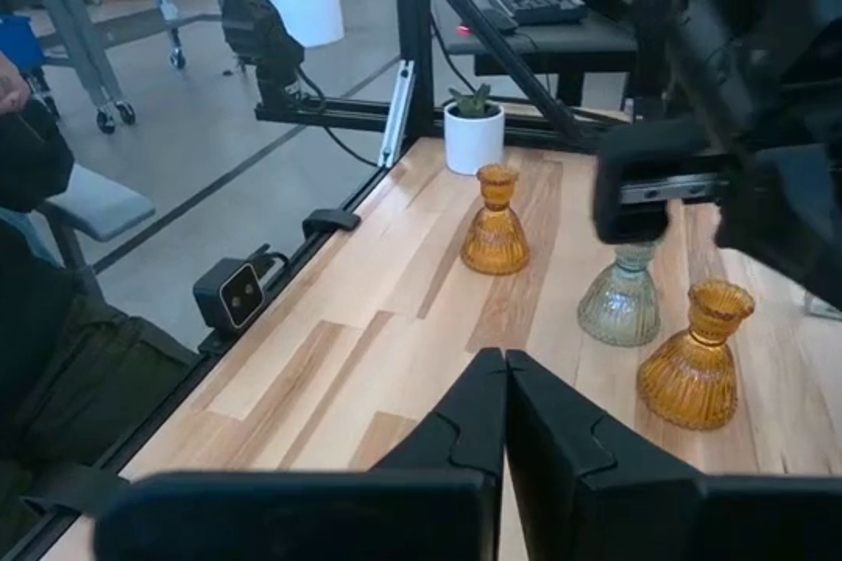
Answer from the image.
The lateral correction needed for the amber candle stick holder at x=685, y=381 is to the right.
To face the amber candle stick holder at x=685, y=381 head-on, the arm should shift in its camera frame down.
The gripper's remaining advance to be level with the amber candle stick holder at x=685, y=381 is 19.8 centimeters.
